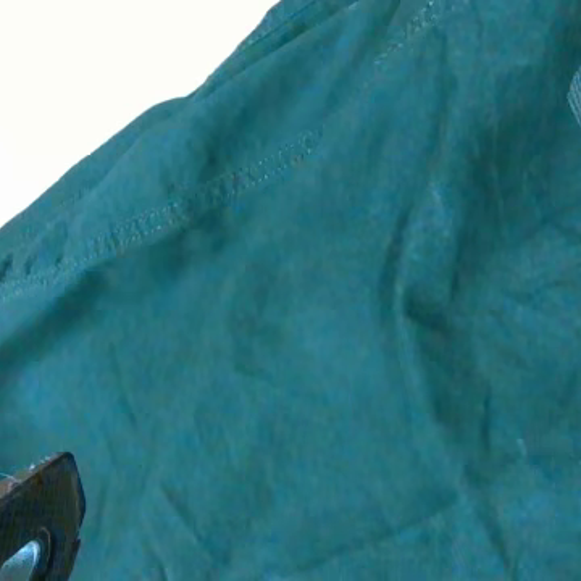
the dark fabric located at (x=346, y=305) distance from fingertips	0.149 m
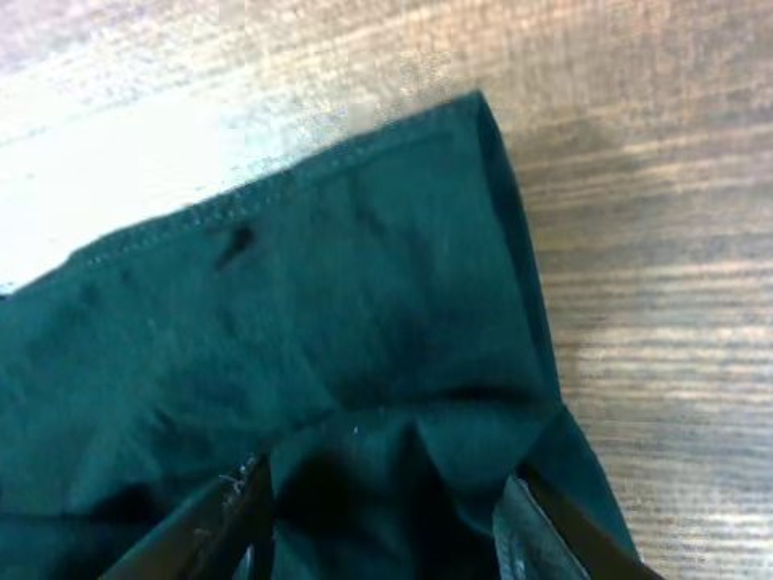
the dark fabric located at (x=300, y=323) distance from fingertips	0.049 m
